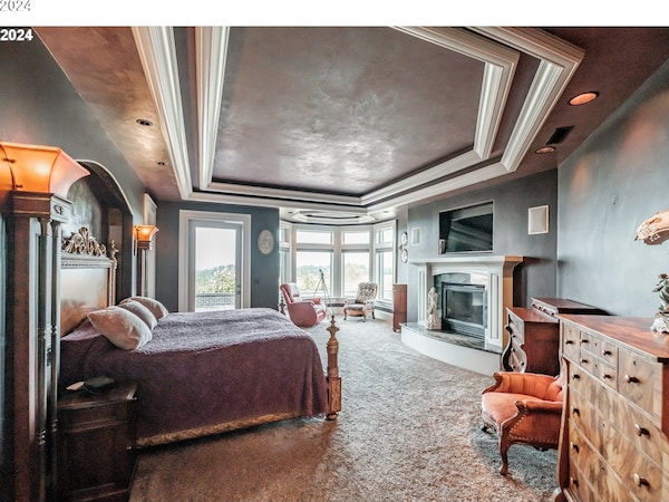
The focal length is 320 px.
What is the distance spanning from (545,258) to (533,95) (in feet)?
7.33

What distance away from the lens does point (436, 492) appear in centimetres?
190

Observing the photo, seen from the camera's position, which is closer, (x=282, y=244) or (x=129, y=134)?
(x=129, y=134)

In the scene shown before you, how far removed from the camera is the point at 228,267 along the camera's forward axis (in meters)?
6.39

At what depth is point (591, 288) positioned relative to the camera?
2.76 metres

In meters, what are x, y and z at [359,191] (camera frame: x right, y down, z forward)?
(0.50, -1.17, 6.24)

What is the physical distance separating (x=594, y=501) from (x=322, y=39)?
2.75m

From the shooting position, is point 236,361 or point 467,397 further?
point 467,397

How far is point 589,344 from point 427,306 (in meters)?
4.13

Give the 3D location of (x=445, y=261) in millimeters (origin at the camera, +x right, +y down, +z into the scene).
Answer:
(1830, 174, 5208)

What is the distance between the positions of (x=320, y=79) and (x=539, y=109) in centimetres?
163

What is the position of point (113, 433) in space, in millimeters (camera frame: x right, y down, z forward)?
(-1265, 1043, 1839)

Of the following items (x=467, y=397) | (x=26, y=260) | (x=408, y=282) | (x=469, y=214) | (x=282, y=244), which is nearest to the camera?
(x=26, y=260)

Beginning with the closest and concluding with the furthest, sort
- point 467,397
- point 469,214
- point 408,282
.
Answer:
point 467,397 → point 469,214 → point 408,282

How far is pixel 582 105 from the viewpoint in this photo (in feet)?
7.47

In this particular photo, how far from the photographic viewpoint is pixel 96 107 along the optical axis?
7.41ft

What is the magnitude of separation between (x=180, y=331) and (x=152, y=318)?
34cm

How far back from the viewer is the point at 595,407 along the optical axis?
1.48 m

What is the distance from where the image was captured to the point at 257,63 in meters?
2.16

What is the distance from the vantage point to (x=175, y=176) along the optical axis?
13.4 ft

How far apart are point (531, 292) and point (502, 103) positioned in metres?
2.53

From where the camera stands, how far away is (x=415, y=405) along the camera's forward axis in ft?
10.1

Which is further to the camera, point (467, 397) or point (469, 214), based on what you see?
point (469, 214)
